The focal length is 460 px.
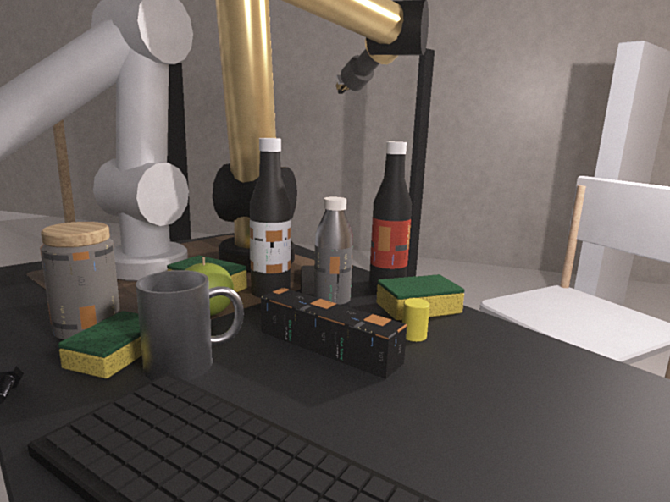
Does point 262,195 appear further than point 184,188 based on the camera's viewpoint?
No

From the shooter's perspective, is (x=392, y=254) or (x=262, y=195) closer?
(x=262, y=195)

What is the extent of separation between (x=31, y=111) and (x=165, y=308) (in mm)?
429

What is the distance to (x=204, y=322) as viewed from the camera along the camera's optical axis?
475 mm

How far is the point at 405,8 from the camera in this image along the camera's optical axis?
3.084ft

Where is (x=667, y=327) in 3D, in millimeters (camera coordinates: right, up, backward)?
(958, -220, -1340)

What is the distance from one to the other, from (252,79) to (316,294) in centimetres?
35.3

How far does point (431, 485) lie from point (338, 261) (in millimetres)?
327

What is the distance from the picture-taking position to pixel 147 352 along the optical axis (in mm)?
464

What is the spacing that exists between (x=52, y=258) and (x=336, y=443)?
0.366 meters

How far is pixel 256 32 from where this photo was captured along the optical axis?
2.314 ft

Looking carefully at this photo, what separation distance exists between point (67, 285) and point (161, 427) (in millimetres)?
235

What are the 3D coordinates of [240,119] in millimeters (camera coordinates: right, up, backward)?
(-153, 212, -748)

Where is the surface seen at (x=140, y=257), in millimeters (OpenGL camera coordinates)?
(-314, -11, -749)

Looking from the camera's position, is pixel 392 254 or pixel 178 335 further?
pixel 392 254

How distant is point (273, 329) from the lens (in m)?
0.570

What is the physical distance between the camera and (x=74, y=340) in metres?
0.482

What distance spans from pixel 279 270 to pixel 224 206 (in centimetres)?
19.6

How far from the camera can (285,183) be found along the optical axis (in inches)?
32.00

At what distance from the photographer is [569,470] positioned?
1.203ft

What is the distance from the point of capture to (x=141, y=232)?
0.746 metres

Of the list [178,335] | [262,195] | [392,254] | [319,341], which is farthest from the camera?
[392,254]

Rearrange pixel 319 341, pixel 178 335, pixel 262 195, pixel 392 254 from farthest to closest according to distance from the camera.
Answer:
1. pixel 392 254
2. pixel 262 195
3. pixel 319 341
4. pixel 178 335
